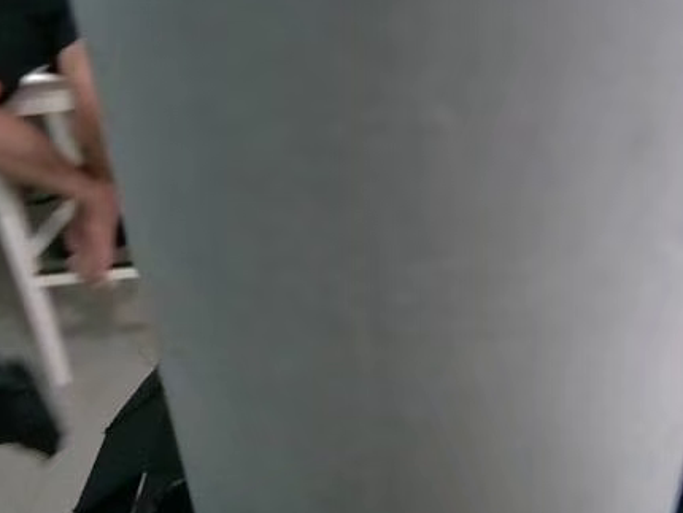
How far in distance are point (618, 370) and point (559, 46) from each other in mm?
28

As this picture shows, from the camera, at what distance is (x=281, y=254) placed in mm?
53

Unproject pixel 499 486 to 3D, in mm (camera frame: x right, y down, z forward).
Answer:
(14, 20, 57)

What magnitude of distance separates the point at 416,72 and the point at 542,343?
0.025 m

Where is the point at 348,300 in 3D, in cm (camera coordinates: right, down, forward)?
(0.1, 0.4, 5.3)

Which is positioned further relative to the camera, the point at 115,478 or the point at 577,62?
the point at 115,478

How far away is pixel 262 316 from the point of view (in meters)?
0.056

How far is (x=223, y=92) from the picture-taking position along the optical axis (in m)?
0.048

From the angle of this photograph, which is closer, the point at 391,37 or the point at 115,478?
the point at 391,37

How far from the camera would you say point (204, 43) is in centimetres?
4.7

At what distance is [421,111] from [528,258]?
0.047ft

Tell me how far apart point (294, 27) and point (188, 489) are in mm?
47

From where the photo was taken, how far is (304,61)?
46 millimetres

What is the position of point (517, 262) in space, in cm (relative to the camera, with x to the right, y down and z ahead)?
(1.4, 0.0, 5.0)

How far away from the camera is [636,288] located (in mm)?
53

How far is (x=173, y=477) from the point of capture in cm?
6.6

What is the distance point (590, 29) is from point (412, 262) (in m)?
0.021

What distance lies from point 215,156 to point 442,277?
0.020 meters

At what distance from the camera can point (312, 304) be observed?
5.4 centimetres

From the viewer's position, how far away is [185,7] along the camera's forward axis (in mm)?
46
